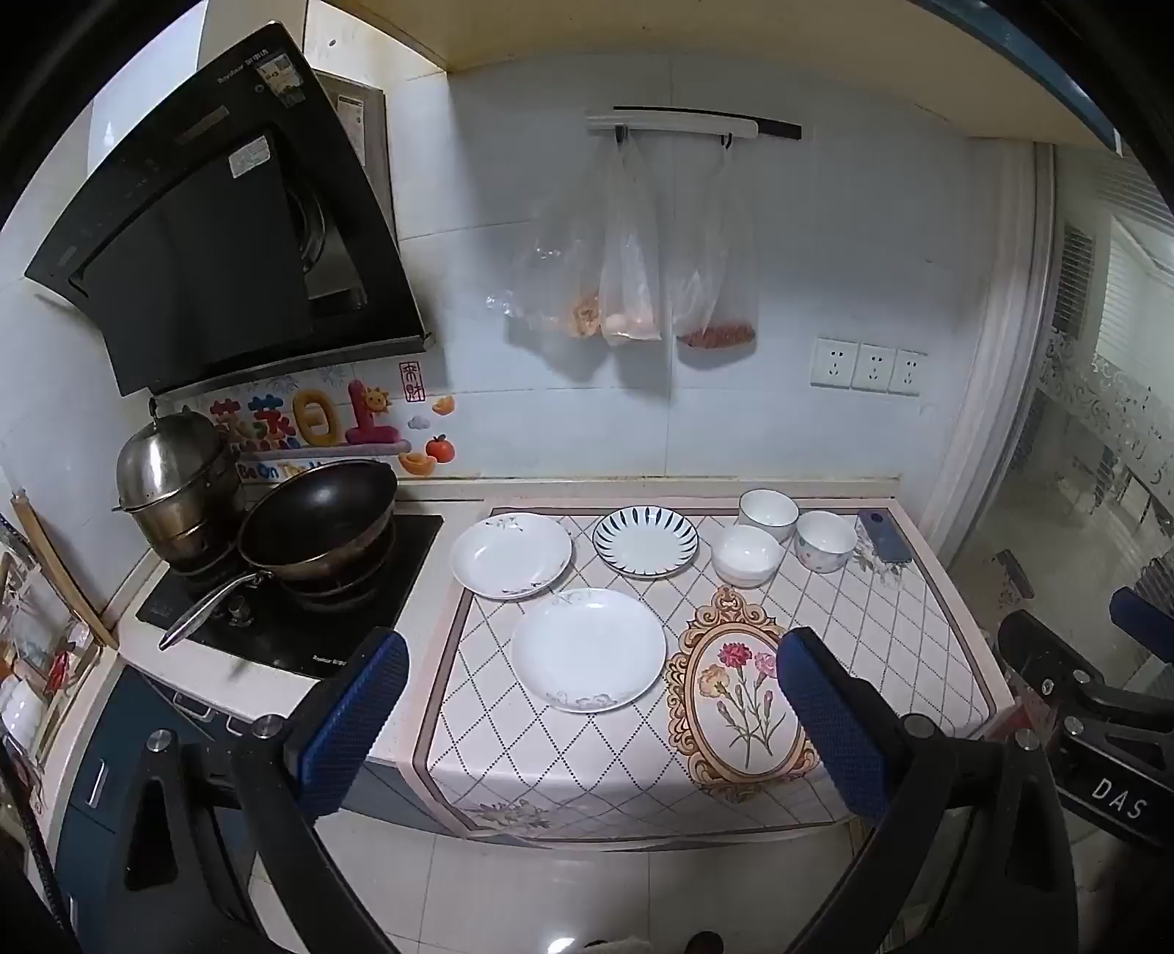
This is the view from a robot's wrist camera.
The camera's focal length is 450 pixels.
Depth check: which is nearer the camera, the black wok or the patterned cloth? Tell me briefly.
I'd say the patterned cloth.
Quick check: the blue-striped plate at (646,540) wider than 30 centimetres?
Nope.
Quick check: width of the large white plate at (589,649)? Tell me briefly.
Maybe 21.3 centimetres.
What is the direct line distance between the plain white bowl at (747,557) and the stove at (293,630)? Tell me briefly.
About 75.0 centimetres, straight-line.
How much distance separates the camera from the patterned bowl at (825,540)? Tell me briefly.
It's about 69.9 centimetres away.
